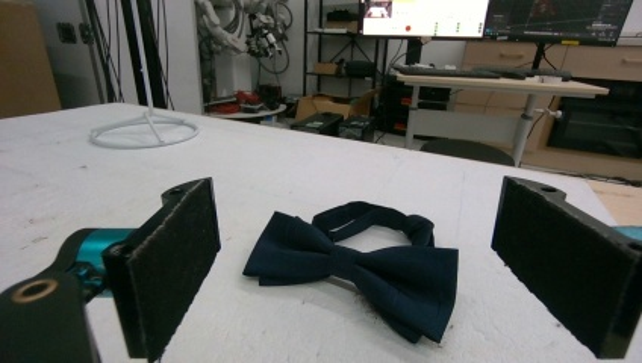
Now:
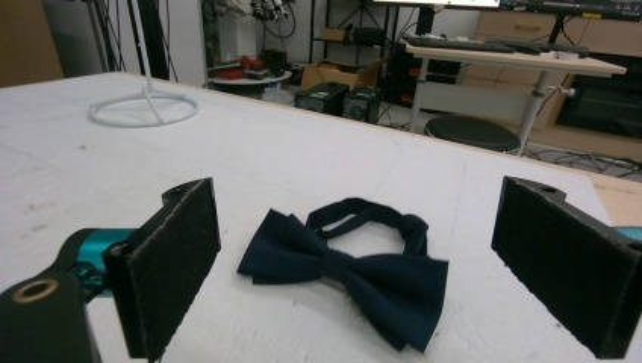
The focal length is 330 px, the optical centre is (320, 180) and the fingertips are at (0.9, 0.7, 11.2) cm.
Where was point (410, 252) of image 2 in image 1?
[418, 246]
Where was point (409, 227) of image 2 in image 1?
[415, 226]
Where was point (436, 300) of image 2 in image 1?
[449, 289]
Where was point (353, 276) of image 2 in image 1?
[362, 270]
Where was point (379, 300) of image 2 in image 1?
[390, 292]
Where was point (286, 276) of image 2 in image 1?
[293, 275]
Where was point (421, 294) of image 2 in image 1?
[433, 284]
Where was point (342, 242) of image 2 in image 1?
[348, 243]
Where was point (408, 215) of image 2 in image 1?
[412, 215]
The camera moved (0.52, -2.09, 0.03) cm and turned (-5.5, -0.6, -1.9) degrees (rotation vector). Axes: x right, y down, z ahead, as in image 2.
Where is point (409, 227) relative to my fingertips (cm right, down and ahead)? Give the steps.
Match in image 1: (415, 226)
Lens distortion: small
Corrected for the turn = (415, 226) rotated by (5.5, 0.6, 1.9) degrees = (417, 197)
Disparity in y = 197 - 227 = -30 px
Pixels from centre = 197 - 180 = 17 px
Depth = (focal length * move down - pixels from centre * move ahead) / disparity = (330 * (-2.09) - 17 * 0.03) / (-30) = (-689.7 - 0.51) / (-30) = -690.21 / (-30) = 23.0 cm
Right of the camera = (x - centre x) * depth / focal length = (409 - 320) * 23.0 / 330 = 6.2 cm
Down from the camera = (y - centre y) * depth / focal length = (227 - 180) * 23.0 / 330 = 3.3 cm
From the fingertips = (right, down, depth) - fingertips = (6.2, 3.3, 23.0) - (0.9, 0.7, 11.2) = (5.3, 2.6, 11.8) cm
Would closing now pinch that exact spot? no
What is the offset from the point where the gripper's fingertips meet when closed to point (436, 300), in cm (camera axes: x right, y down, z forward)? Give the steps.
Match in image 1: (449, 289)
Lens distortion: small
Corrected for the turn = (449, 289) rotated by (5.5, 0.6, 1.9) degrees = (446, 259)
Disparity in y = 259 - 300 = -41 px
Pixels from centre = 259 - 180 = 79 px
Depth = (focal length * move down - pixels from centre * move ahead) / disparity = (330 * (-2.09) - 79 * 0.03) / (-41) = (-689.7 - 2.37) / (-41) = -692.07 / (-41) = 16.9 cm
Right of the camera = (x - centre x) * depth / focal length = (436 - 320) * 16.9 / 330 = 5.9 cm
Down from the camera = (y - centre y) * depth / focal length = (300 - 180) * 16.9 / 330 = 6.1 cm
From the fingertips = (right, down, depth) - fingertips = (5.9, 6.1, 16.9) - (0.9, 0.7, 11.2) = (5.0, 5.4, 5.7) cm
Would closing now pinch that exact spot? no
